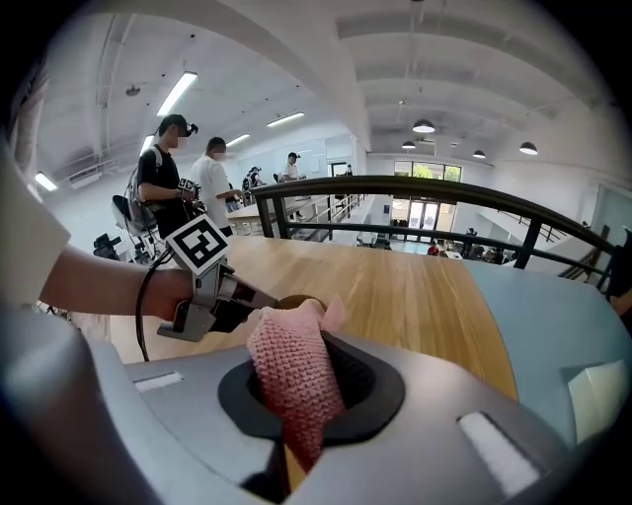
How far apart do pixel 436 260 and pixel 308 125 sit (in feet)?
19.170

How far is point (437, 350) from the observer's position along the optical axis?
19.9 centimetres

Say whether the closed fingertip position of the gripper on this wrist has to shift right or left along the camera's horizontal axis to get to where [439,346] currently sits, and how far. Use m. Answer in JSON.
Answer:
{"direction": "right", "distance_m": 0.239}

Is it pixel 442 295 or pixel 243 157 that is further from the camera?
pixel 243 157

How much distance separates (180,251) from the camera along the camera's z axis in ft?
0.432

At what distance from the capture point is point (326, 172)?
5006 millimetres

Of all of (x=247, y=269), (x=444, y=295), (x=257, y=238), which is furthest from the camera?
(x=257, y=238)

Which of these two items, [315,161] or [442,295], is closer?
[442,295]

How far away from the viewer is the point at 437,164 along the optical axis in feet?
15.469

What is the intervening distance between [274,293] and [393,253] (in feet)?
1.406

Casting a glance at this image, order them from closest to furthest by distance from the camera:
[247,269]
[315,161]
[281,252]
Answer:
[247,269] < [281,252] < [315,161]

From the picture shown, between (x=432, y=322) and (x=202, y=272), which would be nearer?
(x=202, y=272)

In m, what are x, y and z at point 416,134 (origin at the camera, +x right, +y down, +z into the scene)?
(4.214, -5.095, 4.472)

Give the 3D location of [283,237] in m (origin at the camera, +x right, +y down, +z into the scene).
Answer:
(-0.204, -0.125, 0.955)

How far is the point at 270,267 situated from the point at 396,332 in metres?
0.428

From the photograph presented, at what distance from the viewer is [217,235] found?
0.176 meters

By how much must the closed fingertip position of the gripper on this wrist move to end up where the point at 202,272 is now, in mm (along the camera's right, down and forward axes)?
(-119, -35, 37)

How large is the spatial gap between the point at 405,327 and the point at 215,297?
33.0cm

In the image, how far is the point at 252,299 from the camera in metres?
0.208

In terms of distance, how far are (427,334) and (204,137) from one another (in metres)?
7.578

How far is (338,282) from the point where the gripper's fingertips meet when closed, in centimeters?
30.9

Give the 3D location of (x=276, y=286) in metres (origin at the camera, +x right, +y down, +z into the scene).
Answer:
(-0.114, 0.088, 0.421)

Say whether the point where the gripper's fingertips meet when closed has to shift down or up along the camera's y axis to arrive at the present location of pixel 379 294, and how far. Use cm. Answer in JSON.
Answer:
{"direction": "down", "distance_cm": 4.2}

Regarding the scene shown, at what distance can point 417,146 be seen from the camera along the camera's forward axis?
186.88 inches

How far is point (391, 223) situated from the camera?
7067 mm

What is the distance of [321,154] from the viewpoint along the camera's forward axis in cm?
470.4

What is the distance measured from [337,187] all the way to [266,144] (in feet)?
19.861
